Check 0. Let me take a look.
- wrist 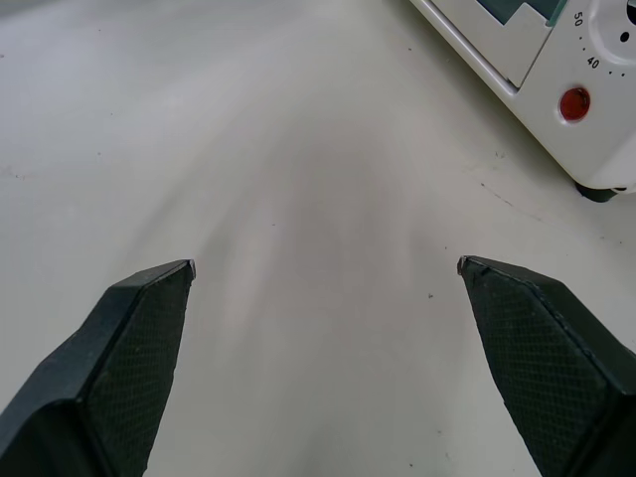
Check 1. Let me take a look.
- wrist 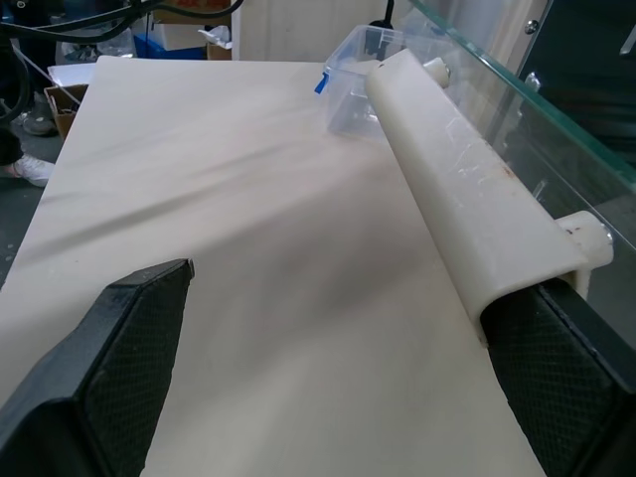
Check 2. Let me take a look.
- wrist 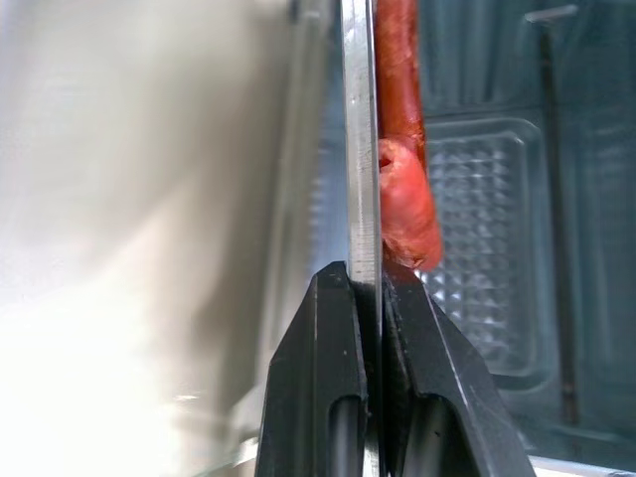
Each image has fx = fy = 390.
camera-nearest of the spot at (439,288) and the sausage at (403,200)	The sausage at (403,200).
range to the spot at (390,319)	67 millimeters.
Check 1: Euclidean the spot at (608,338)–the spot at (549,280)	14 millimeters.
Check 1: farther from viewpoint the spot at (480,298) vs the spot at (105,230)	The spot at (105,230).
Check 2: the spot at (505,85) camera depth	270 millimeters.
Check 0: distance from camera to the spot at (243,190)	163 millimeters.
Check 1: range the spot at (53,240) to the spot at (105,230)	34 millimeters.
